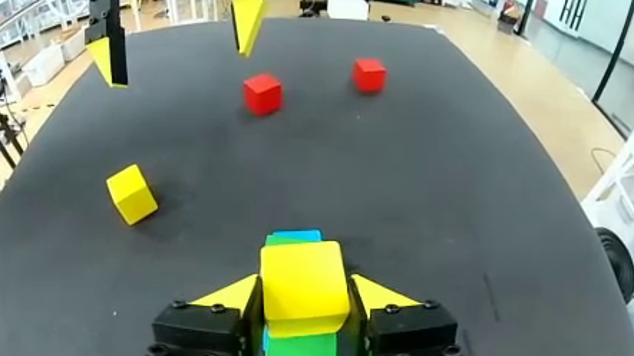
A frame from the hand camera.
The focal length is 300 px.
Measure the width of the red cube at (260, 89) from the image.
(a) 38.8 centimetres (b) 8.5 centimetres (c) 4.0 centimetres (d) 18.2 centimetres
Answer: (c) 4.0 centimetres
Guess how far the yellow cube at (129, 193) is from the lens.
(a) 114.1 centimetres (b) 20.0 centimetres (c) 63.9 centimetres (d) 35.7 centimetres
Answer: (b) 20.0 centimetres
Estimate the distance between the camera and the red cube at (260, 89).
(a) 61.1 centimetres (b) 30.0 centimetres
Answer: (b) 30.0 centimetres
